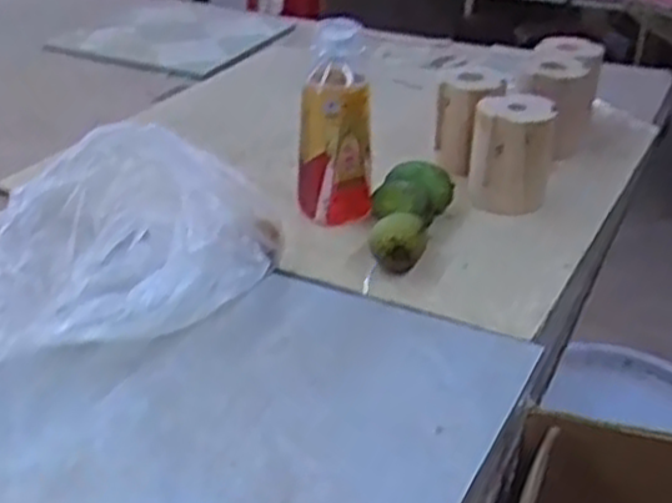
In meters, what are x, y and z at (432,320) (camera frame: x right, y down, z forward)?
(0.078, 0.056, 0.732)

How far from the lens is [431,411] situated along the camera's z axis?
653 mm

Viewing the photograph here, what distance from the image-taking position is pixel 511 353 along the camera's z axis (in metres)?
0.70

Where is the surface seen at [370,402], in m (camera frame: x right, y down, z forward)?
(0.025, 0.111, 0.662)

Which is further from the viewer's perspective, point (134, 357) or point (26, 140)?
point (26, 140)

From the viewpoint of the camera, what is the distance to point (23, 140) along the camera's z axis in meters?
1.10

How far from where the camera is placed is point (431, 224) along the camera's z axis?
83.8 cm

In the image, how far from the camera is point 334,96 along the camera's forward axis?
0.82 m

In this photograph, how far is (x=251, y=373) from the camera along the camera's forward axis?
666 mm

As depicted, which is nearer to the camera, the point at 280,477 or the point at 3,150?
the point at 280,477

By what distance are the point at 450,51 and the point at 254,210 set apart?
2.167ft

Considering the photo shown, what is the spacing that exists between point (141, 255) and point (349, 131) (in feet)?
0.73

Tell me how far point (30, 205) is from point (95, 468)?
0.723 ft

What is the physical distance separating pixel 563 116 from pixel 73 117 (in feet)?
1.99

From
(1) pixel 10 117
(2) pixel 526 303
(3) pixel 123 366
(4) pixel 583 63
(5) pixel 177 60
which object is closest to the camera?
(3) pixel 123 366

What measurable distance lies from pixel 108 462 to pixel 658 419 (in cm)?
81.7

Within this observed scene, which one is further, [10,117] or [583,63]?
[10,117]

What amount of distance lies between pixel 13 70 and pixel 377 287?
758 mm

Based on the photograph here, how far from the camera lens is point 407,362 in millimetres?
706

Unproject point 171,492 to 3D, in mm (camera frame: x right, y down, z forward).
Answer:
(-104, 153, 567)

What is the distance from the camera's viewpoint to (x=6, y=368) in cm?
64.7

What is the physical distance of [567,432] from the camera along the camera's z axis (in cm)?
62.3

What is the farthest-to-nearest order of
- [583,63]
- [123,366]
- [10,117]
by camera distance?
1. [10,117]
2. [583,63]
3. [123,366]
